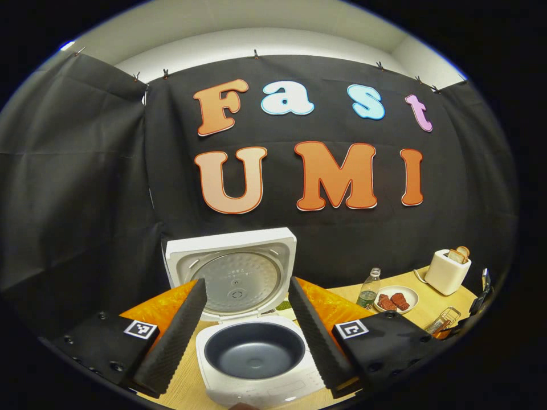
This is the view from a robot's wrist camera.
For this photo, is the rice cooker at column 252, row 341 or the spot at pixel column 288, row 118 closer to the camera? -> the rice cooker at column 252, row 341
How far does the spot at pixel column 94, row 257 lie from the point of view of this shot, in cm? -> approx. 38 centimetres
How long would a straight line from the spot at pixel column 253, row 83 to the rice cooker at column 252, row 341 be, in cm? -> approx. 111 centimetres
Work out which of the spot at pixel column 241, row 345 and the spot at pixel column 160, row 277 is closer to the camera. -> the spot at pixel column 241, row 345
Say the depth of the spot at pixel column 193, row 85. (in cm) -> approx. 71 centimetres
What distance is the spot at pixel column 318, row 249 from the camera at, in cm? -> approx. 74 centimetres
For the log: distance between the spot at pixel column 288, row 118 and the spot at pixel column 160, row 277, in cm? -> approx. 110 centimetres
